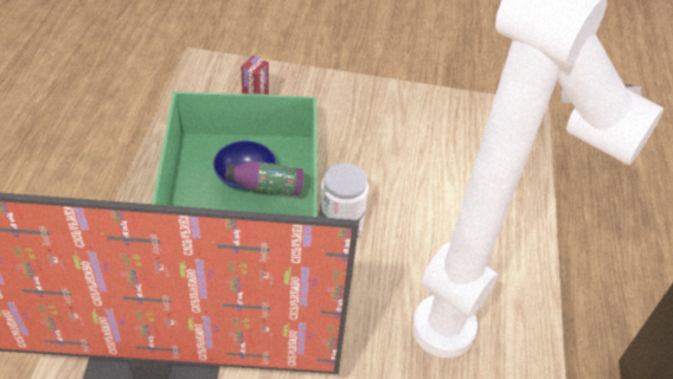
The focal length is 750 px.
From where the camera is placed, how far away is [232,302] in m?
1.051

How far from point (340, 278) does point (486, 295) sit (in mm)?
362

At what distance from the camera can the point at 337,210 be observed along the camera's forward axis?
140.2cm

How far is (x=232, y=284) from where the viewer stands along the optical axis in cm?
101.8

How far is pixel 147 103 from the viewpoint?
2865 millimetres

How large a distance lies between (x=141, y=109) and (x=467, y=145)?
1.557 m

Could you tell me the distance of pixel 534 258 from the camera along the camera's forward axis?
1493 mm

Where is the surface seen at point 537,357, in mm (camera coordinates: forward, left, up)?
(1348, -362, -302)

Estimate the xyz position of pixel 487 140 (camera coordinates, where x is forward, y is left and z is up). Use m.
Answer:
(0.997, -0.202, 0.066)

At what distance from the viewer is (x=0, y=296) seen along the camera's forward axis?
42.01 inches

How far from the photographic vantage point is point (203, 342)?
113.9 centimetres

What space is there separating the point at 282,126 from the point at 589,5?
926 mm

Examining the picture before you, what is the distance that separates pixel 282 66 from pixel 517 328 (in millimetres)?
852

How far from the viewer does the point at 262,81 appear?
158.3 centimetres

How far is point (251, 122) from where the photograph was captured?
1.635 metres

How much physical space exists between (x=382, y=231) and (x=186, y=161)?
44.4 centimetres

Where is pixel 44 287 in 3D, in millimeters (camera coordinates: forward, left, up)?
(1044, 400, -134)

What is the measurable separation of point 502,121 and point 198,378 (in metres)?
0.680
